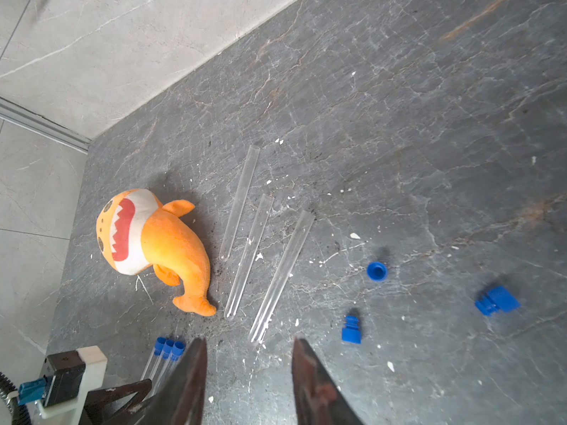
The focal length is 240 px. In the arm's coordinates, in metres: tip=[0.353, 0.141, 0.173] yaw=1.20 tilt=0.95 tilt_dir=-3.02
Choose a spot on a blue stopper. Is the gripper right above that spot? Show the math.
Blue stopper: at (350, 331)
Going straight down, the gripper lands at: (345, 323)
Offset right in the image ≈ 0.003 m
Offset up in the image ≈ -0.005 m
Image right, in the arm's axes = (cos(yaw), sin(yaw)) = (cos(1.20), sin(1.20)) = (0.362, 0.932)
Image up, in the arm's axes = (-sin(yaw), cos(yaw)) = (-0.932, 0.362)
Move = offset right × image right + offset up × image up = 0.003 × (0.362, 0.932) + (-0.005) × (-0.932, 0.362) = (0.006, 0.001) m
Target = tip + move = (0.353, 0.141) + (0.006, 0.001) = (0.359, 0.142) m
Distance to move = √(0.006² + 0.001²) = 0.006 m
Lined up (within 0.02 m)? 0.006 < 0.02, so yes
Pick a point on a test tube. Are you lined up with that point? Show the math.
Test tube: at (161, 340)
Going straight down, the gripper lands at: (345, 323)
Offset right in the image ≈ -0.262 m
Offset up in the image ≈ -0.032 m
Image right, in the arm's axes = (cos(yaw), sin(yaw)) = (cos(1.20), sin(1.20)) = (0.362, 0.932)
Image up, in the arm's axes = (-sin(yaw), cos(yaw)) = (-0.932, 0.362)
Move = offset right × image right + offset up × image up = -0.262 × (0.362, 0.932) + (-0.032) × (-0.932, 0.362) = (-0.065, -0.256) m
Target = tip + move = (0.353, 0.141) + (-0.065, -0.256) = (0.288, -0.115) m
Distance to move = √((-0.065)² + (-0.256)²) = 0.264 m
Lined up (within 0.02 m)? 0.264 ≥ 0.02, so no
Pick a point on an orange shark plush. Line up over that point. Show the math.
Orange shark plush: at (144, 236)
Going straight down, the gripper lands at: (345, 323)
Offset right in the image ≈ -0.229 m
Offset up in the image ≈ 0.091 m
Image right, in the arm's axes = (cos(yaw), sin(yaw)) = (cos(1.20), sin(1.20)) = (0.362, 0.932)
Image up, in the arm's axes = (-sin(yaw), cos(yaw)) = (-0.932, 0.362)
Move = offset right × image right + offset up × image up = -0.229 × (0.362, 0.932) + 0.091 × (-0.932, 0.362) = (-0.168, -0.180) m
Target = tip + move = (0.353, 0.141) + (-0.168, -0.180) = (0.185, -0.039) m
Distance to move = √((-0.168)² + (-0.180)²) = 0.246 m
Lined up already (within 0.02 m)? 0.246 ≥ 0.02, so no
